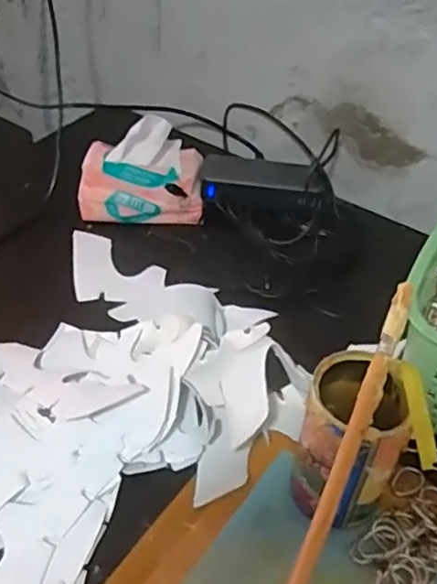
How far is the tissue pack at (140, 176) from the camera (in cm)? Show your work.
Edge pixels: (81, 166), (201, 166)
Physical size ≈ 13.2 cm
Size in the image = 201 - 81 = 120 px
Focal length ≈ 630 px
Distance from the camera = focal length × physical size / size in the image = 630 × 13.2 / 120 = 69.3 cm
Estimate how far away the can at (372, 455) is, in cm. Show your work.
Edge pixels: (353, 350), (309, 517)
Physical size ≈ 11.5 cm
Size in the image = √((353 - 309)² + (517 - 350)²) = 173 px
Distance from the camera = focal length × physical size / size in the image = 630 × 11.5 / 173 = 41.9 cm
